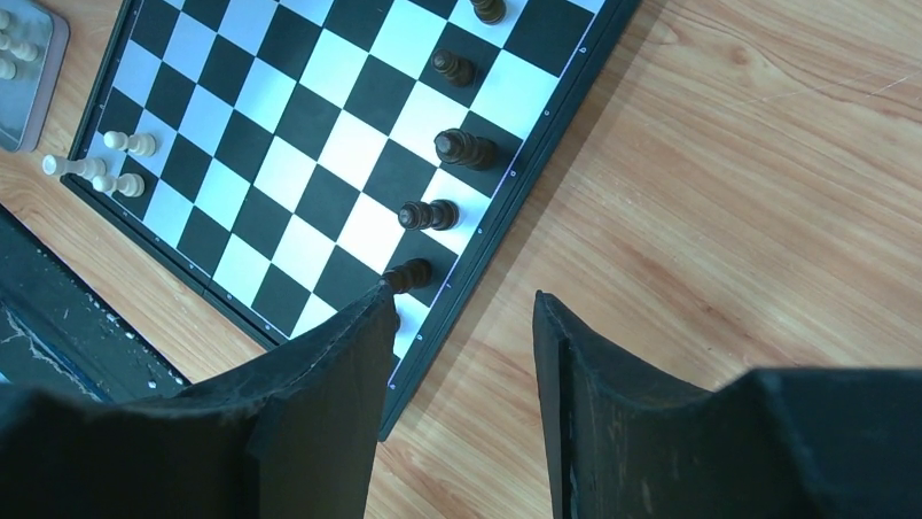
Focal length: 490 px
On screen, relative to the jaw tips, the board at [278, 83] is higher.
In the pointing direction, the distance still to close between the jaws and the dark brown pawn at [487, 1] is 16 cm.
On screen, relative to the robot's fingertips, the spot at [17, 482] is lower.
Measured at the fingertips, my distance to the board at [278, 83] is 23 cm.
